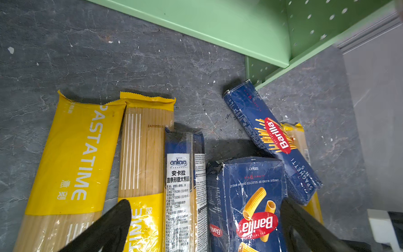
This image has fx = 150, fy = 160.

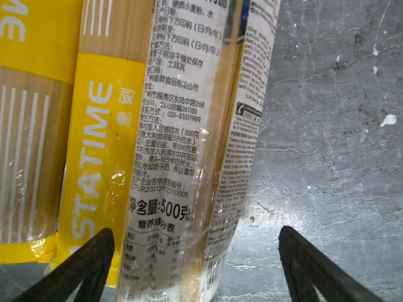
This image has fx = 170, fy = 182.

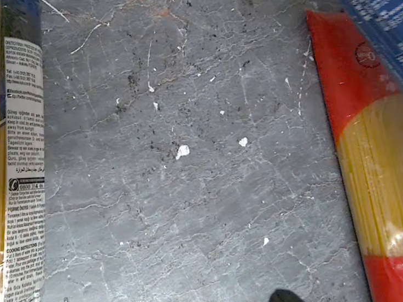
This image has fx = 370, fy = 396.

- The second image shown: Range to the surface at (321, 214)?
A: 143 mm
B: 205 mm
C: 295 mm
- A
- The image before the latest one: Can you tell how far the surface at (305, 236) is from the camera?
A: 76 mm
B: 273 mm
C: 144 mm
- C
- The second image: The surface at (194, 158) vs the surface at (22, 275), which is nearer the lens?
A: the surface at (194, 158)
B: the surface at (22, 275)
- A
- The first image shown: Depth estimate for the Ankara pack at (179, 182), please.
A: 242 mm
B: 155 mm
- A
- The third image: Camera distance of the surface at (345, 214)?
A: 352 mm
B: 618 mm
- A
